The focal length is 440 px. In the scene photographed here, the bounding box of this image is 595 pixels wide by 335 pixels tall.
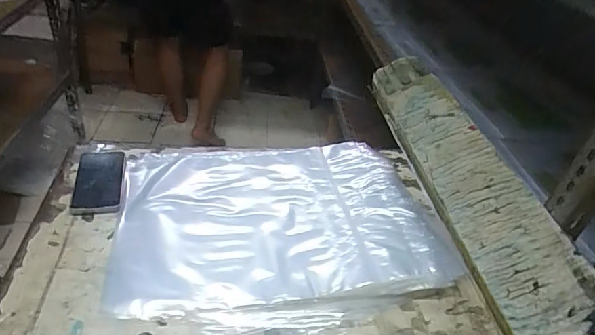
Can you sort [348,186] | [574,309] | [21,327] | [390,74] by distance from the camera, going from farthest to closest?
[348,186] → [21,327] → [390,74] → [574,309]

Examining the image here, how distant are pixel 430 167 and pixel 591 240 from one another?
2.372 feet

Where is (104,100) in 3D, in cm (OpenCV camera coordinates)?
(-102.4, -35.8, 232.0)

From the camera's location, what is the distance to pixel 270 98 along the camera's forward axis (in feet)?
8.71

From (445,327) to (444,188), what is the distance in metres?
0.48

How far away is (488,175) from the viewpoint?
198mm

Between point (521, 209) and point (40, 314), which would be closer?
point (521, 209)

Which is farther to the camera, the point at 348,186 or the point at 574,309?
the point at 348,186

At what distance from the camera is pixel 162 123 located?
7.700 ft

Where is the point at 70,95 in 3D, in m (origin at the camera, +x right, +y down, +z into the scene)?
(-1.026, -0.324, 1.978)

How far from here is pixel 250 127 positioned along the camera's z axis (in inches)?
95.36

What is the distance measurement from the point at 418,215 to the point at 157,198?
0.46 m

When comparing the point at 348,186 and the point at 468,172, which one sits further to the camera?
the point at 348,186

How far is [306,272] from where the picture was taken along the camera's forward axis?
65.2cm

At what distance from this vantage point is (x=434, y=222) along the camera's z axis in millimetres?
774

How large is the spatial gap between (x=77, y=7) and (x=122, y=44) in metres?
0.29

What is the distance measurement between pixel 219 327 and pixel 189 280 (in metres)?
0.09

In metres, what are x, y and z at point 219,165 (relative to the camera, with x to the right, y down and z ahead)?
(-0.150, -0.005, 0.839)

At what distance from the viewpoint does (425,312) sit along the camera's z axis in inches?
24.62

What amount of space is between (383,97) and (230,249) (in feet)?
1.54

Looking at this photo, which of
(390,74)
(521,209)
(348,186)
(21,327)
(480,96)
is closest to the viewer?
(521,209)

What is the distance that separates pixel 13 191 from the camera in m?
1.75

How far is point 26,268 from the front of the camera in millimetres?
615
